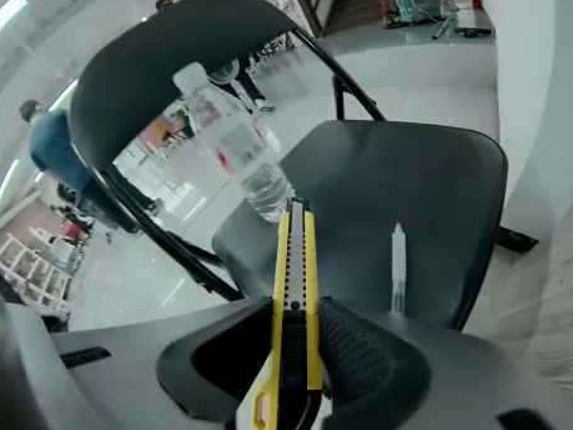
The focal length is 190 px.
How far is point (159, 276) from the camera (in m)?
1.193
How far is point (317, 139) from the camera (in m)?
0.409
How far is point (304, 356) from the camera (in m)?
0.092
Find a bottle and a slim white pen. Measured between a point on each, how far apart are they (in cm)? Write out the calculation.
Bottle: pixel (223, 125), depth ≈ 18.7 cm
Slim white pen: pixel (399, 238), depth ≈ 17.9 cm
Offset across the image ≈ 21.8 cm
Depth offset = 18.7 − 17.9 = 0.8 cm
Distance = √(offset across the image² + depth offset²) = √(21.8² + 0.8²) = 21.8 cm
